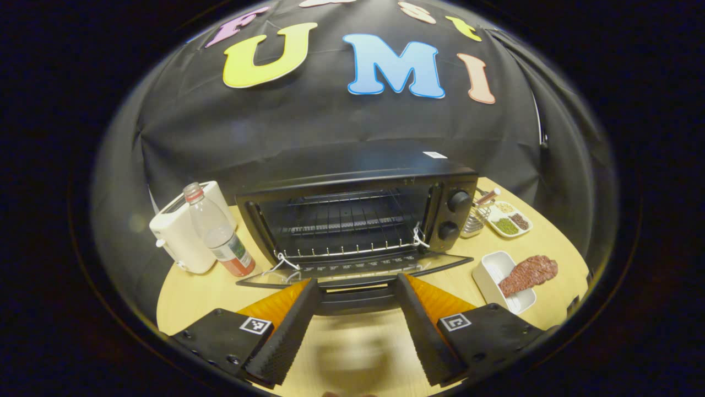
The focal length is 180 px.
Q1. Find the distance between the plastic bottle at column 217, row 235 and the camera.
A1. 21.0 cm

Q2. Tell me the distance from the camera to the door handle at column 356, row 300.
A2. 13.8 cm

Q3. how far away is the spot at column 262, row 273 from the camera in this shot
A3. 28.8 cm

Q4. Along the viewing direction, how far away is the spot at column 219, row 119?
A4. 39.2 cm

